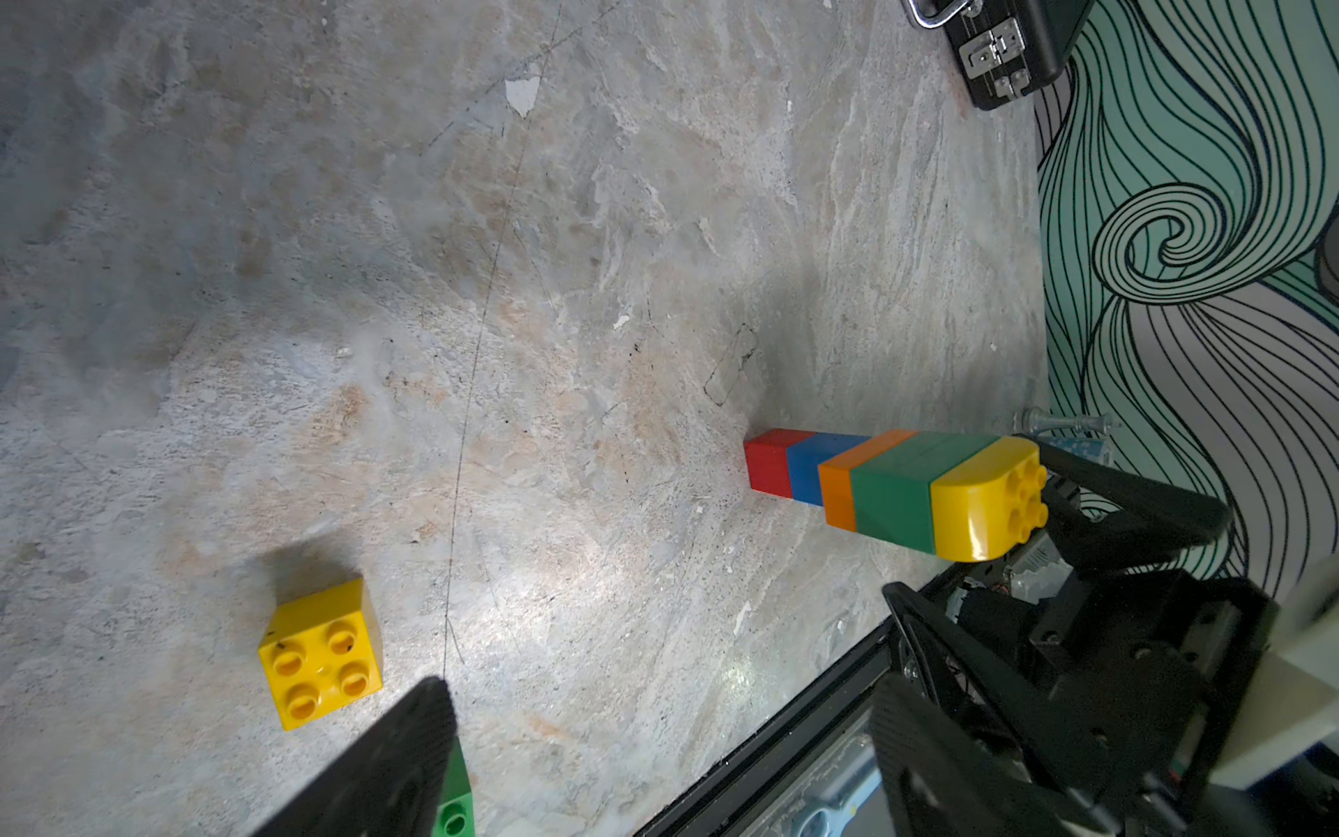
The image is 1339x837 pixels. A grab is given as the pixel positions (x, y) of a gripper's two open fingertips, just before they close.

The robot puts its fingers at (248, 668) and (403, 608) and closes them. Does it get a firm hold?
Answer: Yes

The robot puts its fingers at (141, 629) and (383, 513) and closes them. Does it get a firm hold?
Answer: No

